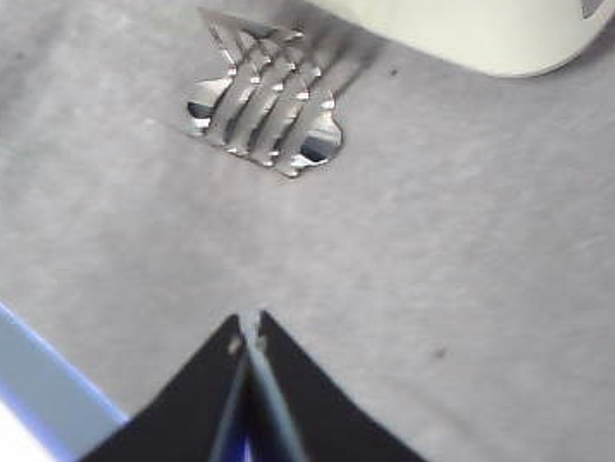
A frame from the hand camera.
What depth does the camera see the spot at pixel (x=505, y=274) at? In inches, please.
16 inches.
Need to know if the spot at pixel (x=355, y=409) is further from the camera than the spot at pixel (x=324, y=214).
no
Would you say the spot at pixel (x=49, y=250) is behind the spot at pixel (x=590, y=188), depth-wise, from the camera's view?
yes
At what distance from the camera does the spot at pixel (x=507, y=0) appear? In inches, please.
Around 14 inches.
